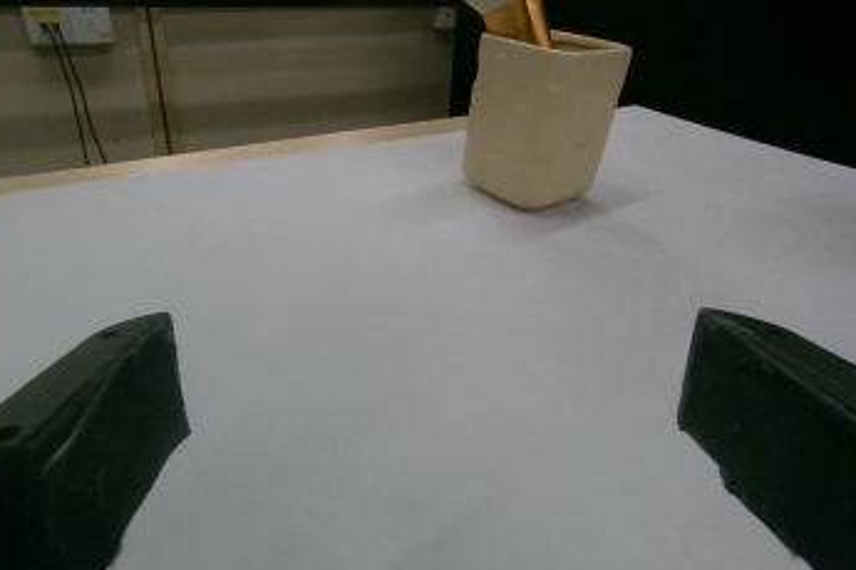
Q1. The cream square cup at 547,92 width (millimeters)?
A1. 95 mm.

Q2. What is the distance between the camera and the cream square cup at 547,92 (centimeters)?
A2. 33.7 cm.

